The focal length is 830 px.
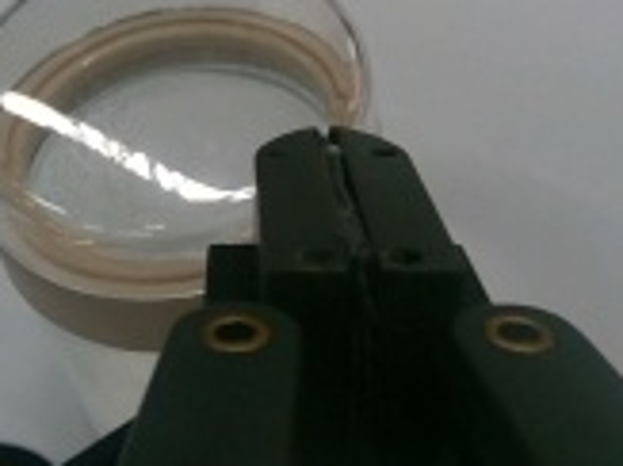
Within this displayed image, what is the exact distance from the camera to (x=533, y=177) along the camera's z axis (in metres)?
0.27

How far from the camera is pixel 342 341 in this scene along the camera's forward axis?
0.271ft

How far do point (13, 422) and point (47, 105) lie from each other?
107 millimetres

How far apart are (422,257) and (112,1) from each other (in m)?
0.11

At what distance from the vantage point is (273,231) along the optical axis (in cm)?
8.8

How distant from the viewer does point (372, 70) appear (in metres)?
0.31

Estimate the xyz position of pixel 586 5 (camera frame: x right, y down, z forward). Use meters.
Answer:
(0.108, -0.090, 0.328)

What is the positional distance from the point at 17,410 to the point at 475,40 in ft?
0.69

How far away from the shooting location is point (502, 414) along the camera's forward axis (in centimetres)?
6.5

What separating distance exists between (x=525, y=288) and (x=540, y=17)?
13.0cm

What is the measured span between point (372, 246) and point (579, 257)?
183 mm

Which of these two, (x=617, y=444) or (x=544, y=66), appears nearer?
(x=617, y=444)

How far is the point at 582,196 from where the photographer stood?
0.881 ft

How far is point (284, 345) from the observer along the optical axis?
0.237ft

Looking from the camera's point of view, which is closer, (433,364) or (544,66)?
(433,364)

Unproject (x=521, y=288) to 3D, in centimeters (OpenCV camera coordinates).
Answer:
(6.0, 1.5, 24.8)

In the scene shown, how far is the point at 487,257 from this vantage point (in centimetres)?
25.5

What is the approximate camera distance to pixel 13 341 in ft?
0.80

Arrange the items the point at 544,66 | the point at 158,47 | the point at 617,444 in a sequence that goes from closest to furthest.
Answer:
the point at 617,444
the point at 158,47
the point at 544,66

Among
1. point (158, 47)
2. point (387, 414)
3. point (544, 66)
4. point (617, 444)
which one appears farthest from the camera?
point (544, 66)

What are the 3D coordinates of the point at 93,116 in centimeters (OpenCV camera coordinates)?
(-4.3, -2.3, 16.1)
